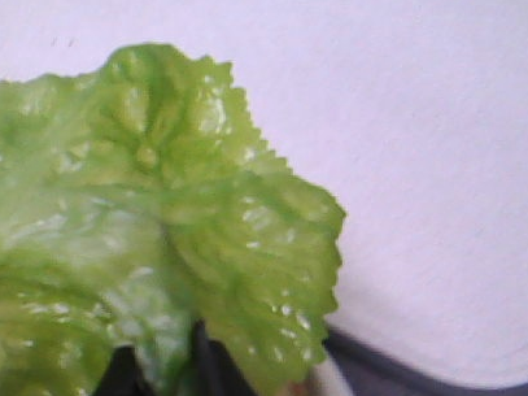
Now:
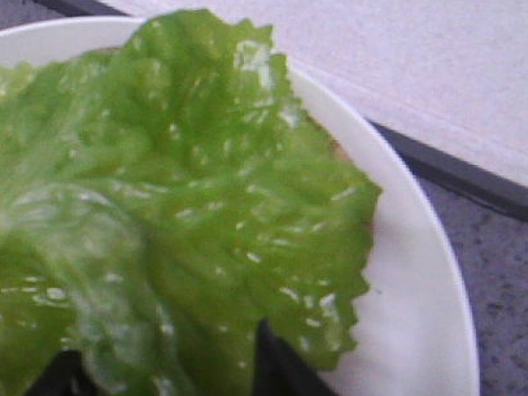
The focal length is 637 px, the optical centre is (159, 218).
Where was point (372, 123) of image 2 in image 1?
hidden
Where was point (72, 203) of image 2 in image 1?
moved
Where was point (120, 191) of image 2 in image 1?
moved
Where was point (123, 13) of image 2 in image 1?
hidden
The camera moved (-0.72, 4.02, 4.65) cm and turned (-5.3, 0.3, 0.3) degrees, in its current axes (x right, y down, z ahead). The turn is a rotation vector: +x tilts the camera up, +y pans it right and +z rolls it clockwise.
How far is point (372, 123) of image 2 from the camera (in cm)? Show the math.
Same point in image 1: hidden, so can't triangulate
Estimated depth ≈ 18.7 cm
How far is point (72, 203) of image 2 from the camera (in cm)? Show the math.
Same point in image 1: it moved, so can't triangulate
Estimated depth ≈ 12.0 cm
